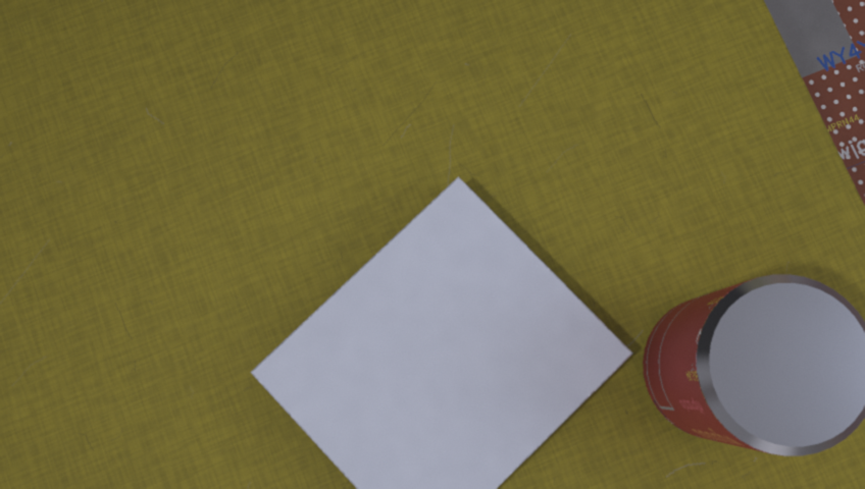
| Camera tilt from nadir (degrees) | 9 |
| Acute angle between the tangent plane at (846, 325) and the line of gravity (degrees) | 90 |
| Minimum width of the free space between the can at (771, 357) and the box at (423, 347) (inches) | 0.4 |
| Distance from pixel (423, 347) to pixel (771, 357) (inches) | 6.5 |
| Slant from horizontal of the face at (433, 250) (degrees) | 0 |
